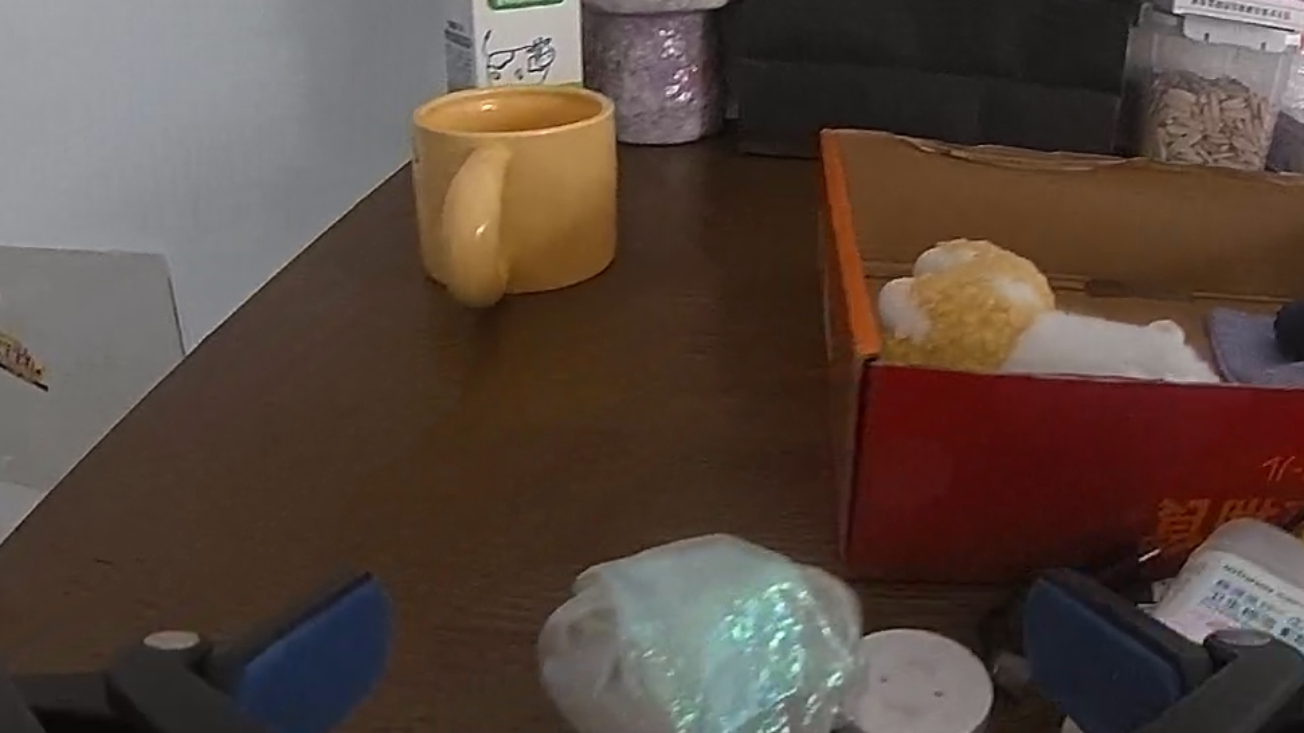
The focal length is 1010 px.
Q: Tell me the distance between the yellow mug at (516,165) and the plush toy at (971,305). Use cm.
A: 20.7
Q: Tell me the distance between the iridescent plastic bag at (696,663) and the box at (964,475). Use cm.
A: 10.9
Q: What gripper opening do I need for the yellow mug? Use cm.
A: 9.2
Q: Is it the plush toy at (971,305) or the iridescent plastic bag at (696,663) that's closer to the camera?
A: iridescent plastic bag
